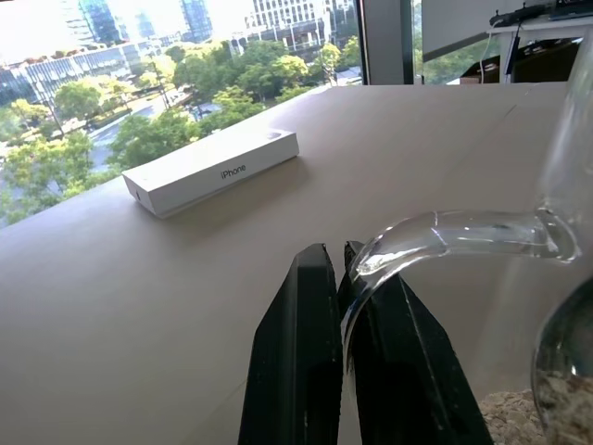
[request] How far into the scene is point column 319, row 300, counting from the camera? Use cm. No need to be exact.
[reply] 7 cm.
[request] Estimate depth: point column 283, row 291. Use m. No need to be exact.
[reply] 0.07 m.
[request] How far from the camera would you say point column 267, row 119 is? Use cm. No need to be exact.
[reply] 57 cm.
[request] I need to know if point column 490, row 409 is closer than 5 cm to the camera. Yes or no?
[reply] No.
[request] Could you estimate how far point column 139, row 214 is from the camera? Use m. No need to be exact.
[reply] 0.35 m.
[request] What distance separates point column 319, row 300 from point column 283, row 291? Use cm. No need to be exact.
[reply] 1 cm.
